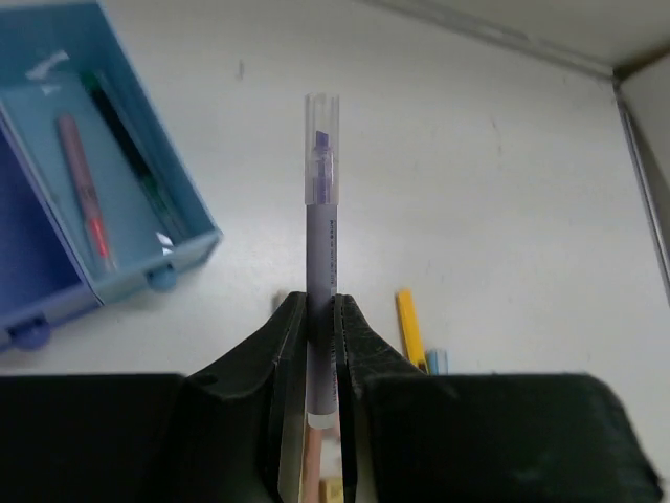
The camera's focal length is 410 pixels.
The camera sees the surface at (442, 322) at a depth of 378 millimeters.
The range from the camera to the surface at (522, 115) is 502 millimeters.
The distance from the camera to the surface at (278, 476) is 72 millimeters.
